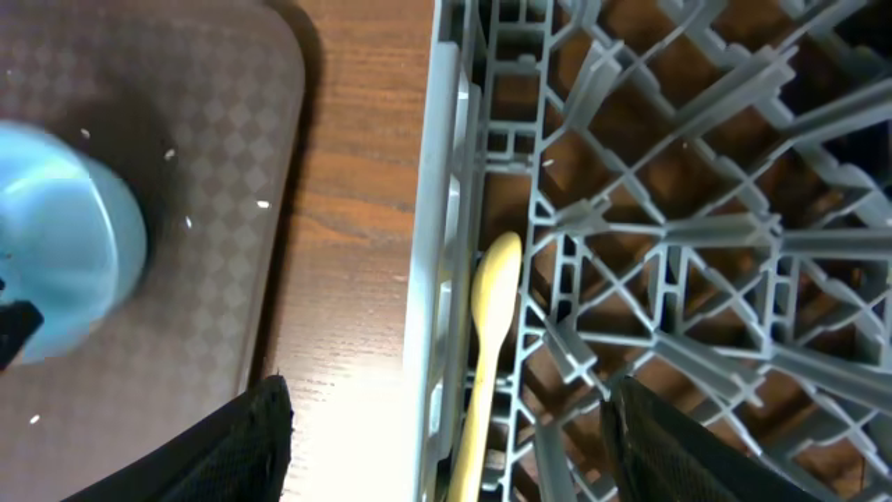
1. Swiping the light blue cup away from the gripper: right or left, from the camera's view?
left
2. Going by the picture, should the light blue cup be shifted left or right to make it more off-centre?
left
